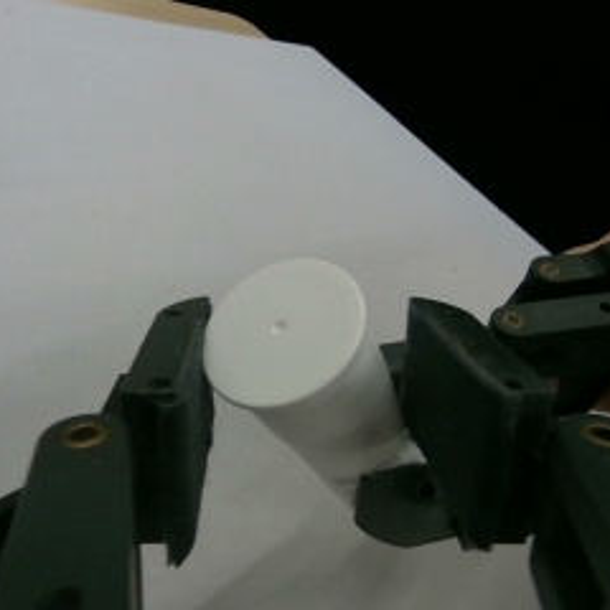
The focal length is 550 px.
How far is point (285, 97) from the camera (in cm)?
43.7
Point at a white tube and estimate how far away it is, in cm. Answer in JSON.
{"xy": [303, 364], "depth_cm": 8.6}
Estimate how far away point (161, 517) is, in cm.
7.6
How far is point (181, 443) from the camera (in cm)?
7.5
